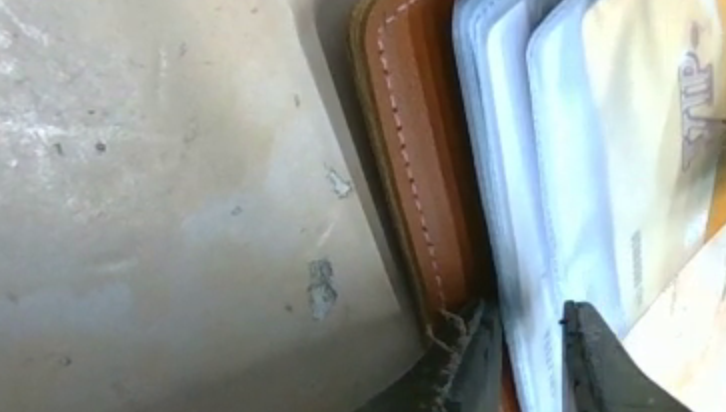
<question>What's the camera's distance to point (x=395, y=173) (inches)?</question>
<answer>4.9 inches</answer>
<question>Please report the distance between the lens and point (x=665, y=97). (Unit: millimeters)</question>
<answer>153 millimeters</answer>
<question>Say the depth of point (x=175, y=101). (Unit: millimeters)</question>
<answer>103 millimeters</answer>
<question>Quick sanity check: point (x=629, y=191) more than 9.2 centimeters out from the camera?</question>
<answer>yes</answer>
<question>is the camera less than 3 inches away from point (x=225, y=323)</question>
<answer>no</answer>
